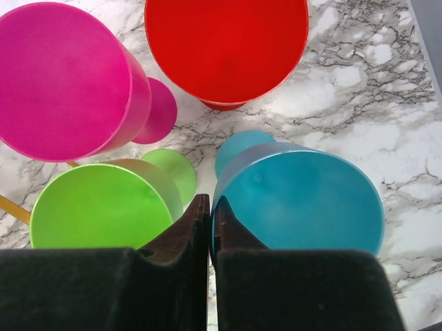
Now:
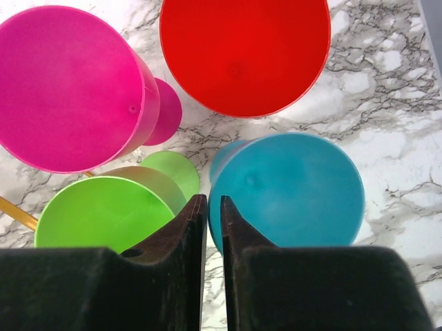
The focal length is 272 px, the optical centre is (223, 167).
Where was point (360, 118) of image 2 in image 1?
[353, 111]
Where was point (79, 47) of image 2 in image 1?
[72, 44]
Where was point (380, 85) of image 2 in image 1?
[371, 78]
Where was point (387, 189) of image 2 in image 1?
[383, 182]
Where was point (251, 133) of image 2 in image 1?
[246, 129]
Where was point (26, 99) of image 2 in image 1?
[22, 95]
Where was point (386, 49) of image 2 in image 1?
[376, 43]
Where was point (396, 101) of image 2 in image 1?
[388, 94]
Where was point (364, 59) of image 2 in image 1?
[355, 53]
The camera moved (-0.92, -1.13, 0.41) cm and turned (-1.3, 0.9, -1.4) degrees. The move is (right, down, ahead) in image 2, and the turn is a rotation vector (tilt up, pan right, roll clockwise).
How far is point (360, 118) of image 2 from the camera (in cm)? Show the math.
Same point in image 1: (353, 111)
Lens distortion: small
Without the rotation = (353, 111) rotated by (1.3, -0.9, 1.4) degrees = (350, 108)
Shift in x = 350 - 360 = -10 px
Pixels from centre = 350 - 223 = 127 px
Depth = (focal length × move right - pixels from centre × move ahead) / shift = (272 × (-0.92) - 127 × 0.41) / (-10) = (-250.24 - 52.07) / (-10) = -302.31 / (-10) = 30.2 cm
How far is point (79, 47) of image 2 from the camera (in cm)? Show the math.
Same point in image 1: (72, 44)
Lens distortion: small
Without the rotation = (72, 44) rotated by (1.3, -0.9, 1.4) degrees = (68, 32)
Shift in y = 32 - 47 = -15 px
Pixels from centre = 32 - 167 = -135 px
Depth = (focal length × move down - pixels from centre × move ahead) / shift = (272 × (-1.13) - (-135) × 0.41) / (-15) = (-307.36 - (-55.35)) / (-15) = -252.01 / (-15) = 16.8 cm
